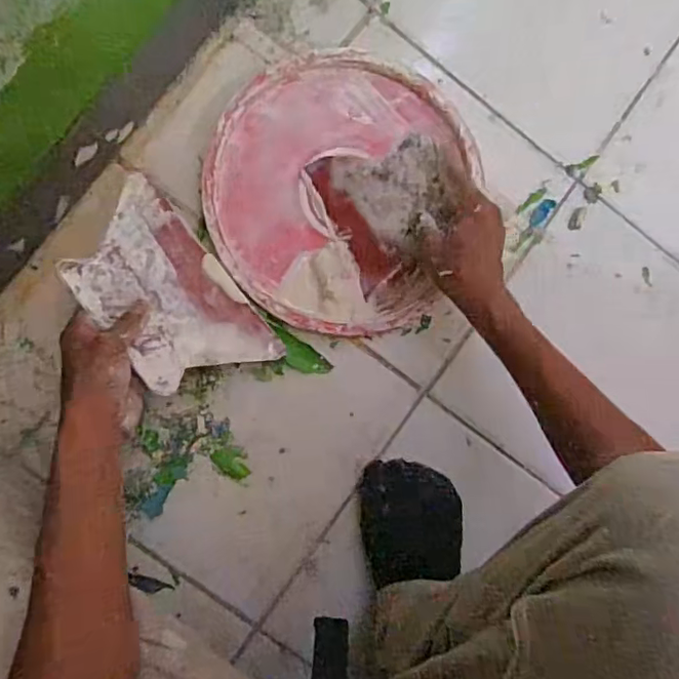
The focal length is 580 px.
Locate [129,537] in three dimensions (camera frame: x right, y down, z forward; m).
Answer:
(-0.206, 0.195, 0.573)

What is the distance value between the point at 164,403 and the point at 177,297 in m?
0.115

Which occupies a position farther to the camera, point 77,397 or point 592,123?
point 592,123

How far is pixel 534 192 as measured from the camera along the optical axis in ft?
2.122

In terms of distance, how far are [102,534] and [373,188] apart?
15.63 inches

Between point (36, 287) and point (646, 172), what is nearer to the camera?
point (36, 287)

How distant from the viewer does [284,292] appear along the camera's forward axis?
594 millimetres

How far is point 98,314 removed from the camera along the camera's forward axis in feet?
1.662

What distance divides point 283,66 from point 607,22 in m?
0.381

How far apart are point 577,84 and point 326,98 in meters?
0.299

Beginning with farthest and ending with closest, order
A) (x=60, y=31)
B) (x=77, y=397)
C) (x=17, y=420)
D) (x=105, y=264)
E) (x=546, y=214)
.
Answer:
(x=546, y=214), (x=17, y=420), (x=105, y=264), (x=77, y=397), (x=60, y=31)

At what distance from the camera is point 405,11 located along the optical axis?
640mm

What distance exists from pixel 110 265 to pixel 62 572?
258 mm

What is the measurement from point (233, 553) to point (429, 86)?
1.725ft

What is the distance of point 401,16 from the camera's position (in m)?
0.638

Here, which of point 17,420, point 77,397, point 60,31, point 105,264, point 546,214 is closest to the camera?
point 60,31

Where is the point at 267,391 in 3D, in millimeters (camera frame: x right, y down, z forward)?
(-75, 54, 607)

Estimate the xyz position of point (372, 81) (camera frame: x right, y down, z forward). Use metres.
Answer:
(0.035, -0.272, 0.615)

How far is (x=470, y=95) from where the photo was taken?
2.075 ft

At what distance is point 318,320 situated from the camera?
59.9 cm

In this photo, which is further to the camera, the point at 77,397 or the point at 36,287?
the point at 36,287

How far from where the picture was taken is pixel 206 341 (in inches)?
21.71

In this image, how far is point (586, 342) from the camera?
0.662m
